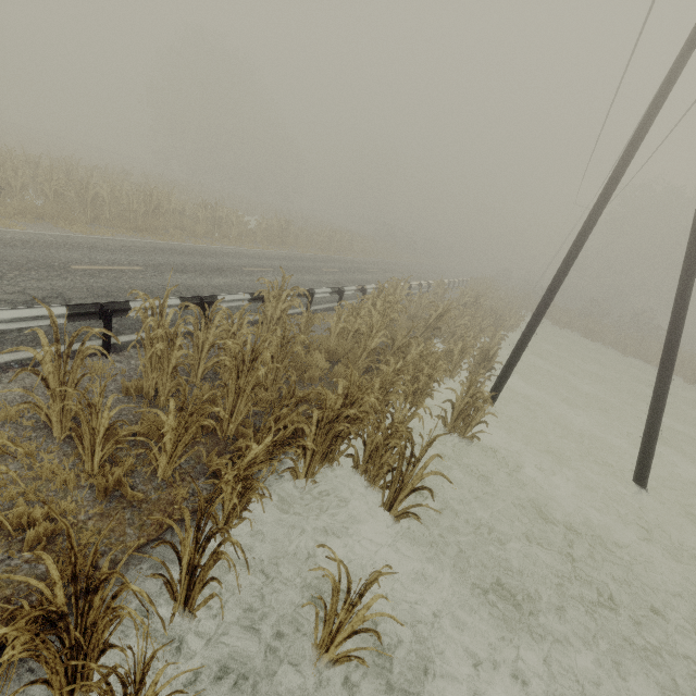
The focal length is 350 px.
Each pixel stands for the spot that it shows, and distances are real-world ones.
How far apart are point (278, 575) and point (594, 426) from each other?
12892 millimetres

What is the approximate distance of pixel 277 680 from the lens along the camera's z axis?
3.28m

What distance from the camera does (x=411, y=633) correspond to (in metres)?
4.04

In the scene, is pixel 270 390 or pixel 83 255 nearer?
pixel 270 390

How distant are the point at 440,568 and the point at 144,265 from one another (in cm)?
1073

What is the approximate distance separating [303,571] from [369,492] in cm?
168

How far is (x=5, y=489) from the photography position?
345 centimetres

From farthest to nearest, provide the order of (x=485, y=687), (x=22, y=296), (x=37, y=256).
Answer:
(x=37, y=256) → (x=22, y=296) → (x=485, y=687)

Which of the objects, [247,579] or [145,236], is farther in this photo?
[145,236]

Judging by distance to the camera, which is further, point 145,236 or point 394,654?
point 145,236

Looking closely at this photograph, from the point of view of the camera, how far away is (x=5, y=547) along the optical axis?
3121 mm

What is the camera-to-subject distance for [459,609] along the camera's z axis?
450 centimetres

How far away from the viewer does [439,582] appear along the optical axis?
4.76 meters

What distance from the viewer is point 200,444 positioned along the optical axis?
4965mm

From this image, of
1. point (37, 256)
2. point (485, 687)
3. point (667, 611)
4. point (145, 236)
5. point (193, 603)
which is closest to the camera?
point (193, 603)

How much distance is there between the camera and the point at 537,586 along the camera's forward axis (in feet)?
17.1

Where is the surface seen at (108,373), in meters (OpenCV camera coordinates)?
(-3.82, 0.41, 5.54)

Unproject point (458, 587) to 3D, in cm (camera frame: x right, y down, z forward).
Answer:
(152, 329, 478)
